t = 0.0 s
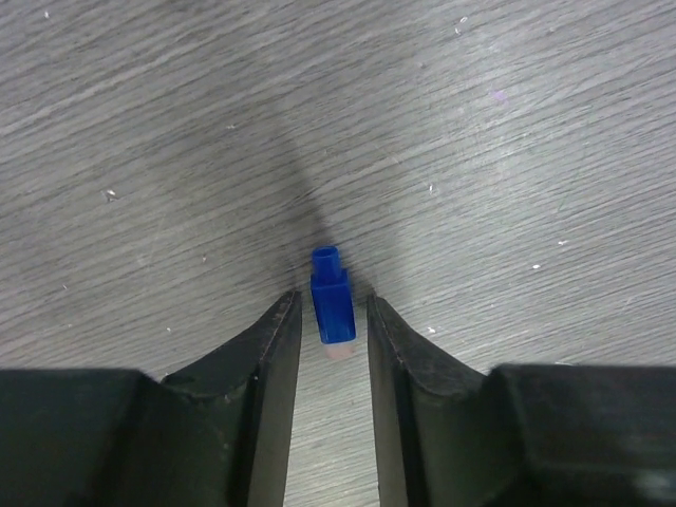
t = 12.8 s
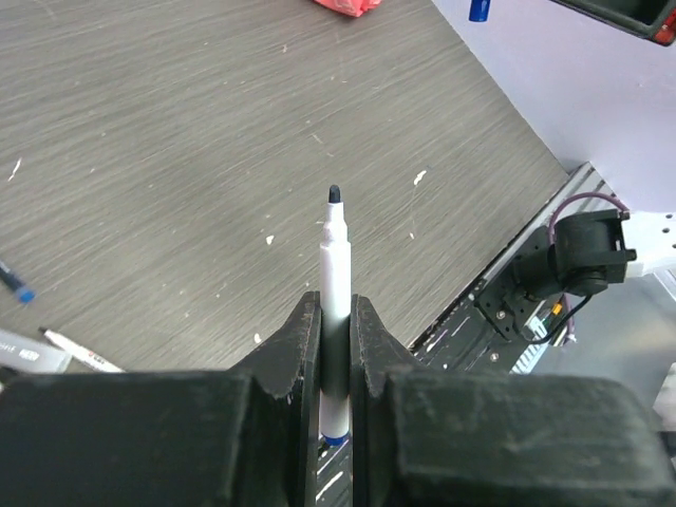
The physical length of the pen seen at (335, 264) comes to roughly 8.2 centimetres.
